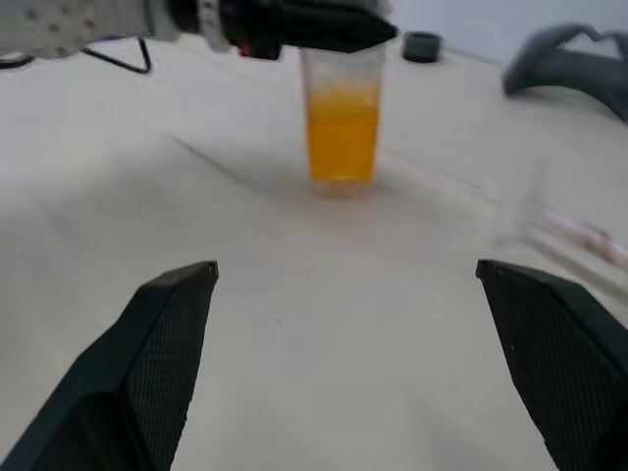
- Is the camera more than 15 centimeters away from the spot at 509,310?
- nope
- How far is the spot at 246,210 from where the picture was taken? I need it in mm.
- 311 millimeters from the camera.
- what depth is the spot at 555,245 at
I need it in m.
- Close to 0.297 meters.
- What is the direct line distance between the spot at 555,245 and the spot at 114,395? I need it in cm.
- 32.7 centimeters
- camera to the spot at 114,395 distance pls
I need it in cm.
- 5.6 centimeters from the camera.
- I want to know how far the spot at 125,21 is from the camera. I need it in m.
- It's about 0.252 meters away.
